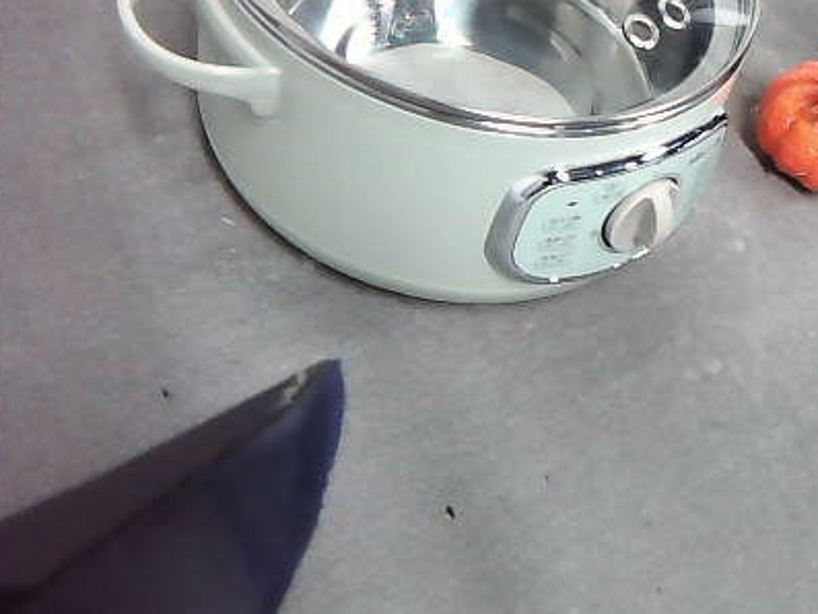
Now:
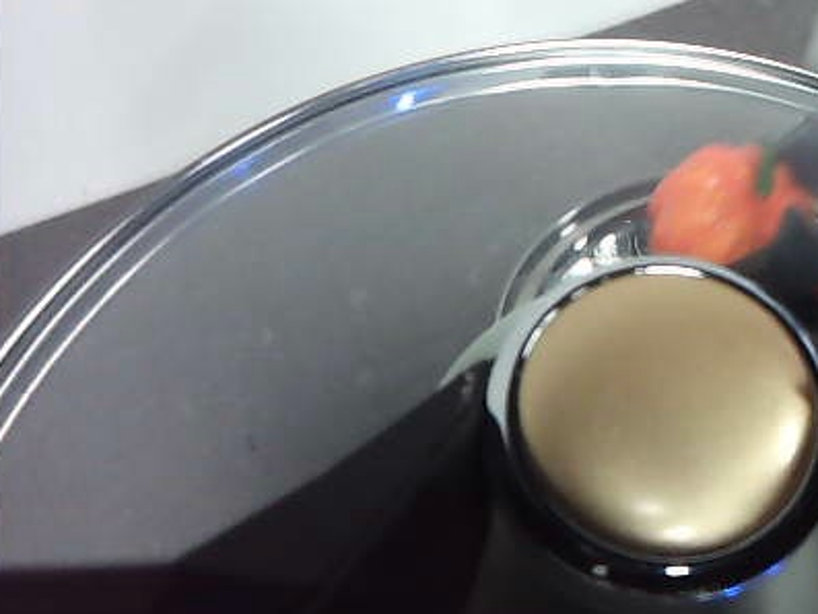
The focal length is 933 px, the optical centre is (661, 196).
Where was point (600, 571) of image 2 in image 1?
moved
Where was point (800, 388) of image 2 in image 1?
moved
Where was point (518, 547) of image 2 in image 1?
moved
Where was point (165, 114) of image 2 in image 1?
out of view
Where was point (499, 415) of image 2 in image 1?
moved
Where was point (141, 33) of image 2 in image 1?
out of view
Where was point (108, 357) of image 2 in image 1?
out of view
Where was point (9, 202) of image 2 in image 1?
out of view
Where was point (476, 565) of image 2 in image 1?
on the gripper
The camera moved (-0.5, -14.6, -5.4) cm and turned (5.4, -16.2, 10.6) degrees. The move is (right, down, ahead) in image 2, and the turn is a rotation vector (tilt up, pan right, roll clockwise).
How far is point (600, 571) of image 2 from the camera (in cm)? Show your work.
Match in image 1: it moved, so can't triangulate
Depth ≈ 9.9 cm
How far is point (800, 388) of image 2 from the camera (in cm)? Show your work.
Match in image 1: it moved, so can't triangulate
Depth ≈ 11.1 cm
